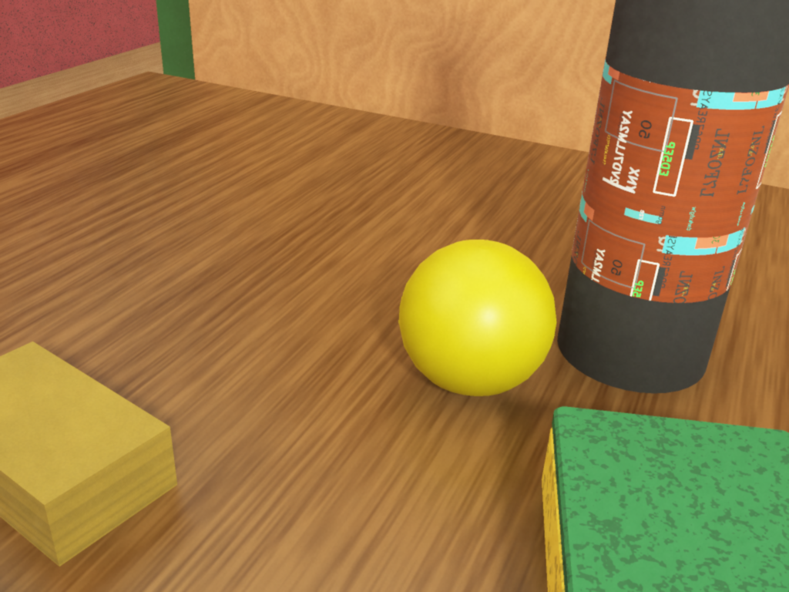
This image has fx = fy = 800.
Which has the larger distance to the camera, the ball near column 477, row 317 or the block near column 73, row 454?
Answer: ball
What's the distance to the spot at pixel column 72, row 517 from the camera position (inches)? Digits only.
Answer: 8.6
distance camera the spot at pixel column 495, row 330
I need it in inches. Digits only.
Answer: 10.3
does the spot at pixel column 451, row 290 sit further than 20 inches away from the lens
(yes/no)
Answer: no
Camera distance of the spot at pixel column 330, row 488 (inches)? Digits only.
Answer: 9.9
